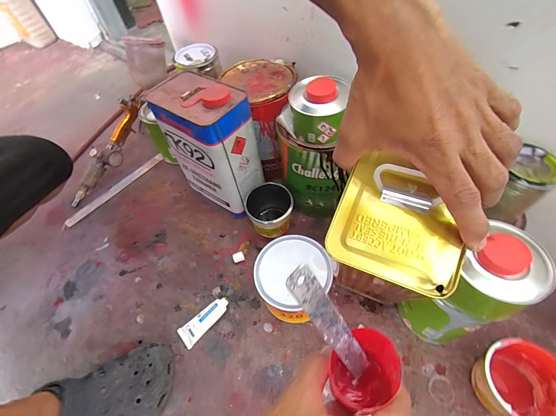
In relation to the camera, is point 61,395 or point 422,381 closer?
point 61,395

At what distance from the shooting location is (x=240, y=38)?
672 millimetres

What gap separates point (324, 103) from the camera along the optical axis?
1.402 feet

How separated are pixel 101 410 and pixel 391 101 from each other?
511mm

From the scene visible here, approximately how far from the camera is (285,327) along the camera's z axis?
18.95 inches

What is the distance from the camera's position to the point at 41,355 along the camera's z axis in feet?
1.600

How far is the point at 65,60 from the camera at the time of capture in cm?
124.3

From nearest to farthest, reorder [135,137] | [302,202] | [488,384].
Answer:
[488,384], [302,202], [135,137]

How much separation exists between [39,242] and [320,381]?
28.37 inches

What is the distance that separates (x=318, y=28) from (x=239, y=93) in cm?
17.9

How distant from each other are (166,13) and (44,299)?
808mm

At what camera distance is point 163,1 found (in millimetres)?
798

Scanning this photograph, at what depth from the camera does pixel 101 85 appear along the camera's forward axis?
1.068m

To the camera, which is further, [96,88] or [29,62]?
[29,62]

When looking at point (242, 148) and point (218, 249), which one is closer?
point (242, 148)

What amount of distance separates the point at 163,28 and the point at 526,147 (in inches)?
60.52

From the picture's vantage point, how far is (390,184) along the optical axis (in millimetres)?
258

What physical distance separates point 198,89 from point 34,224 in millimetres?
542

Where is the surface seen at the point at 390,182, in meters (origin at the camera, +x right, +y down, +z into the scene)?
(0.103, -0.024, 0.259)

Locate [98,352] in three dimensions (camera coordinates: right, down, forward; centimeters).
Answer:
(-30.8, 24.8, 48.6)

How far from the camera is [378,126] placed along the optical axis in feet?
0.718

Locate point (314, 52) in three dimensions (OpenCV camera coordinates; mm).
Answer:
(69, -296, 537)

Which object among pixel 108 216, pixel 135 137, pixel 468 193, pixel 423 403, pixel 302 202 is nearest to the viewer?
pixel 468 193
